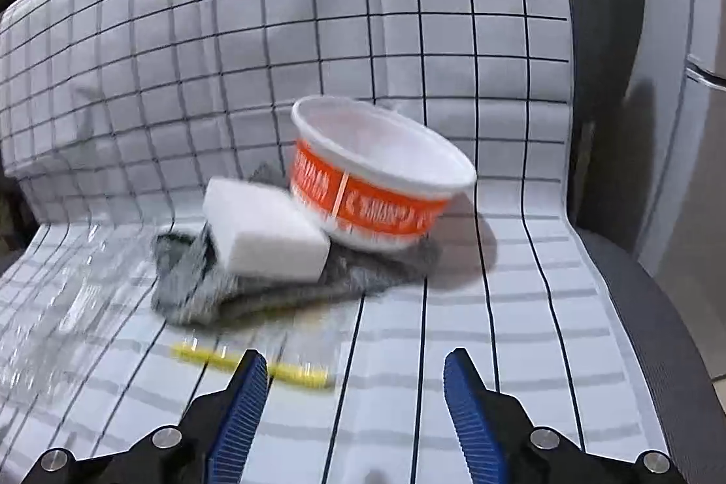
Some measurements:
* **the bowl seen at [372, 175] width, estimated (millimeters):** 110
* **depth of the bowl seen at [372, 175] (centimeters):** 24.0
